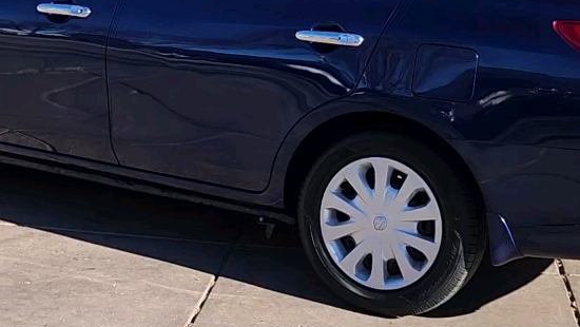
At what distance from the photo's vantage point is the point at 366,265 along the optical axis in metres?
4.21

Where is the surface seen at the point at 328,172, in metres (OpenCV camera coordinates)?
(0.14, 0.03, 4.17)

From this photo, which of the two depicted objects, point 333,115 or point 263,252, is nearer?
point 333,115

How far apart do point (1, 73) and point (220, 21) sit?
1086mm

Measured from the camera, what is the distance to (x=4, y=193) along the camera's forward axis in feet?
18.0

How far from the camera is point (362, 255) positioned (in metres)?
4.18

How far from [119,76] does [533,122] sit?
64.7 inches

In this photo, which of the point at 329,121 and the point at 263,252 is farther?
the point at 263,252

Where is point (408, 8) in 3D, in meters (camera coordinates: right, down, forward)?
(0.41, -0.53, 3.95)

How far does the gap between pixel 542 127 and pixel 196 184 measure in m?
1.43

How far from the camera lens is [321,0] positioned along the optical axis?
4109 mm

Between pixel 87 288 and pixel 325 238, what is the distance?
92 cm

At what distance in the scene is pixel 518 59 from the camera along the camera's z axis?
3770 mm

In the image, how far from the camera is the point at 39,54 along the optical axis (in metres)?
4.68

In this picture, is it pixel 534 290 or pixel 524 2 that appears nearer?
pixel 524 2

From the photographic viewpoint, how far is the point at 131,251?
479 cm

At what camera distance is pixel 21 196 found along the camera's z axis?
5453 mm

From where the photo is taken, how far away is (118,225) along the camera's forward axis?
16.8 feet

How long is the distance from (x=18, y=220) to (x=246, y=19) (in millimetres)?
1558

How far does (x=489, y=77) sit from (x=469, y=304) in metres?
1.00

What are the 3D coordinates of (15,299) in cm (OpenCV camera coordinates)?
(-99, 49, 426)
